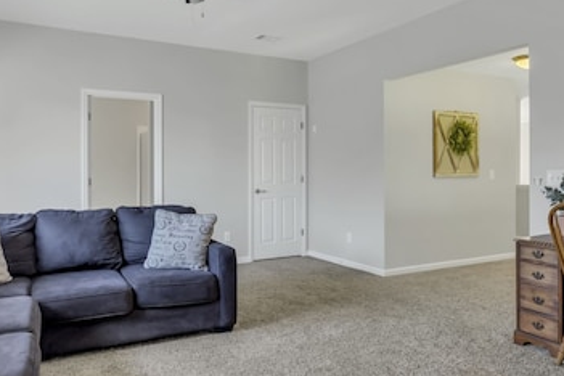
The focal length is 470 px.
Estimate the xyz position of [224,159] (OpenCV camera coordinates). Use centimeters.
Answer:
(-71, -35, 562)

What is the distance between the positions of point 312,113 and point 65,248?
3.76m

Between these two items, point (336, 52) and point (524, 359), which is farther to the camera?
point (336, 52)

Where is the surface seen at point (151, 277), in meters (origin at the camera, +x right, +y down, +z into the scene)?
(-0.88, 0.59, 3.13)

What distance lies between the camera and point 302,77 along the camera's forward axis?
6.21 metres

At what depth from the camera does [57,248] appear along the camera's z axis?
3259mm

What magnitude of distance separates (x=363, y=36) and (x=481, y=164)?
83.9 inches

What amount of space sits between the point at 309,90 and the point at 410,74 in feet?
5.69

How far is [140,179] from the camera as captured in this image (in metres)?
7.26

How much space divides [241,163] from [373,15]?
229 centimetres

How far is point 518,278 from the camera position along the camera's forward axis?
10.6 ft

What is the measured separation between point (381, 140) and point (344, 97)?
0.84 m

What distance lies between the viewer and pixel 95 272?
10.7ft

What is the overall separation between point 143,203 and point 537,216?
5.29m

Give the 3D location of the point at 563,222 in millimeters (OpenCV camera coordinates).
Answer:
(1711, 204, 3028)

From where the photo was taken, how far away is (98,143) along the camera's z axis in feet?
22.7

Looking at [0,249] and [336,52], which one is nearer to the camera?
[0,249]

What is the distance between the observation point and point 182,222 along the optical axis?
136 inches

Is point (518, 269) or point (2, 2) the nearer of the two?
point (518, 269)

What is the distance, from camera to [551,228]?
8.94 feet

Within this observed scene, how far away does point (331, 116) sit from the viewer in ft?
19.2

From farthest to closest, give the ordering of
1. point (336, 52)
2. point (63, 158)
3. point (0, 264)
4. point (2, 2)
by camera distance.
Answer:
point (336, 52)
point (63, 158)
point (2, 2)
point (0, 264)

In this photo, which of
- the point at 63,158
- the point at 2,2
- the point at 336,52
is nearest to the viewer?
the point at 2,2
